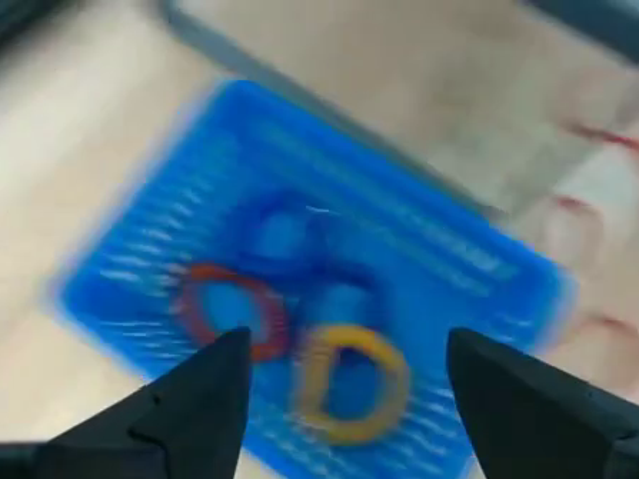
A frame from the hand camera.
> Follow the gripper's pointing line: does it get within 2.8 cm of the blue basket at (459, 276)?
no
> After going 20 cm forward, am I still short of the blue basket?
no
